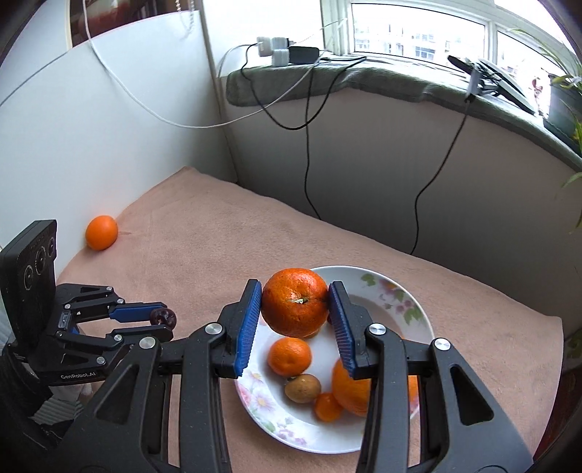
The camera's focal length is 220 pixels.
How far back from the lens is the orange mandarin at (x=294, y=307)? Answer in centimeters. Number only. 10.9
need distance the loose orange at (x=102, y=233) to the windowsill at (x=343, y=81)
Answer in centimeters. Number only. 49.5
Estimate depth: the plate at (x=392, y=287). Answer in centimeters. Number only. 19.4
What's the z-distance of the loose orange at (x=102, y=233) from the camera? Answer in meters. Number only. 0.310
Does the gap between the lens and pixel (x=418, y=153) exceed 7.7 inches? yes
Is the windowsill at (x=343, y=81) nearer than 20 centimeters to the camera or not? no
